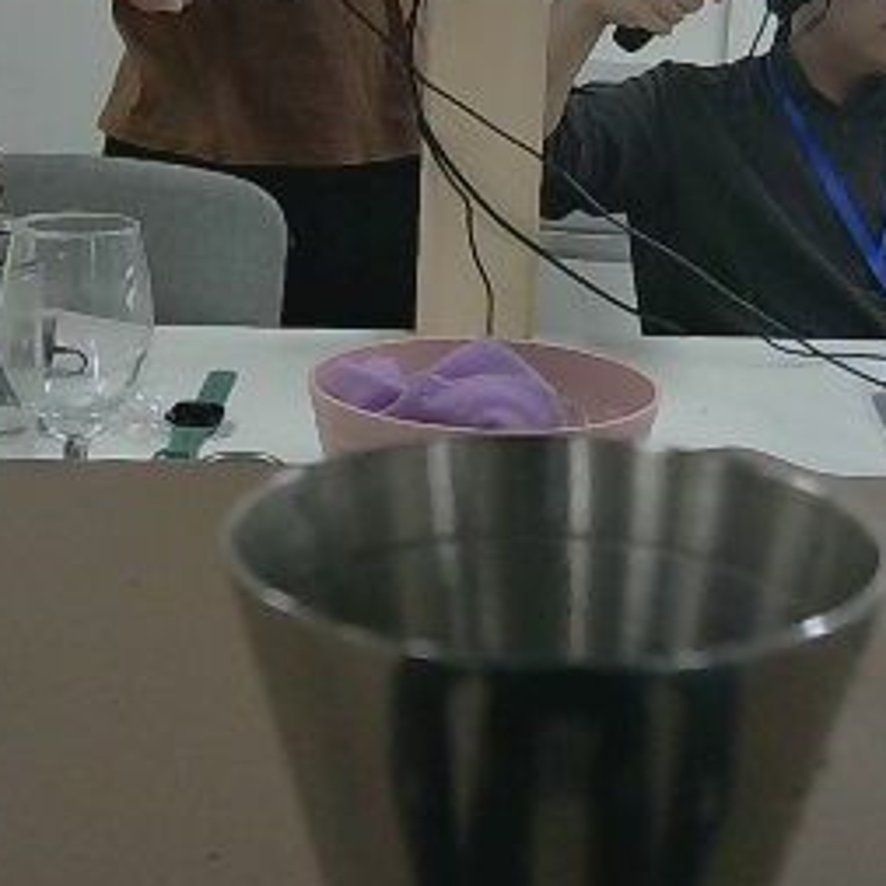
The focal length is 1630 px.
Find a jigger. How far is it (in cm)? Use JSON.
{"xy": [565, 716], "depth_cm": 16.1}
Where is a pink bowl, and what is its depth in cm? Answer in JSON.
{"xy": [576, 369], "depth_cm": 97.8}
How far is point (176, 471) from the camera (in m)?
0.713
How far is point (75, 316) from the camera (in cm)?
78.6
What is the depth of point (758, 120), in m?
1.708
